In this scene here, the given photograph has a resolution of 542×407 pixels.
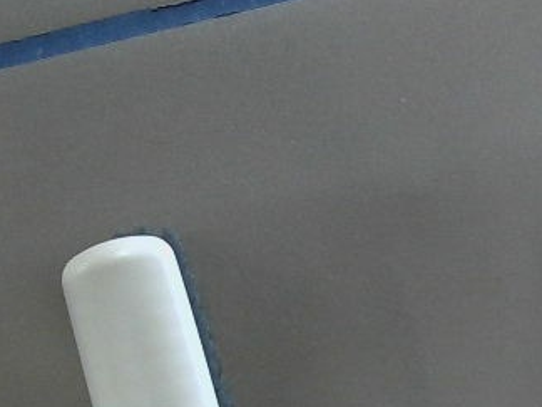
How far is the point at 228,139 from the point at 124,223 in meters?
0.053

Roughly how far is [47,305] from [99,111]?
0.081m

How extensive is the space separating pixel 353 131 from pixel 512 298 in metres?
0.090

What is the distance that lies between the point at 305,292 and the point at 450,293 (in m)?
0.056

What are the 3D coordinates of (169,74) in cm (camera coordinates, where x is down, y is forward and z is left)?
(-5.1, 31.2, 4.1)

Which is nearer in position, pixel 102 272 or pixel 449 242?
pixel 102 272

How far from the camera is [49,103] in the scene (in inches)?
12.27

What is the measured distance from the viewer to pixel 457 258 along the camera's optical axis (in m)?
0.305

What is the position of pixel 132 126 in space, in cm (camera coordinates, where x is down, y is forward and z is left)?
(-3.1, 31.1, 5.5)

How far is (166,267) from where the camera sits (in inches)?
11.22

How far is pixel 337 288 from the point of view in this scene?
30.5cm

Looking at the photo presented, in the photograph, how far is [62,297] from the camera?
1.002 ft

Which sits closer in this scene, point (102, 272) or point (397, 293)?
point (102, 272)

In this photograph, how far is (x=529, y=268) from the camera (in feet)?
1.001

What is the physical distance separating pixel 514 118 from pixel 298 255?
0.099 m

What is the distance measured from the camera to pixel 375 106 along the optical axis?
0.311m

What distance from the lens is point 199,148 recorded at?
1.016 ft

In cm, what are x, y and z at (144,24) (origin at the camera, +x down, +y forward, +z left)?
(-7.1, 31.4, 5.1)

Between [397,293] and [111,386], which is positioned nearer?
[111,386]

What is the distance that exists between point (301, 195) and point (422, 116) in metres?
0.056

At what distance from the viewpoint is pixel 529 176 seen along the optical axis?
1.011 ft
